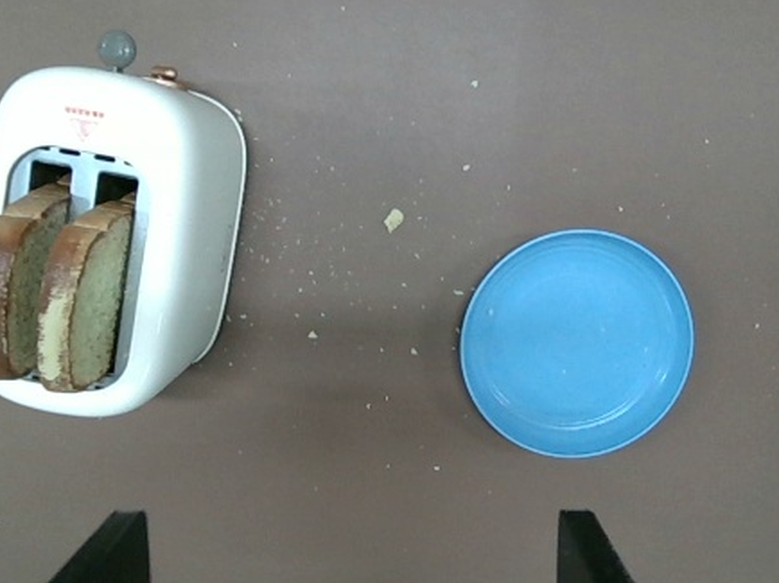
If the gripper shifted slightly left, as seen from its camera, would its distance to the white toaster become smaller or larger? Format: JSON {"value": "smaller"}
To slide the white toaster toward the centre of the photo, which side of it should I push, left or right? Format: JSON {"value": "left"}
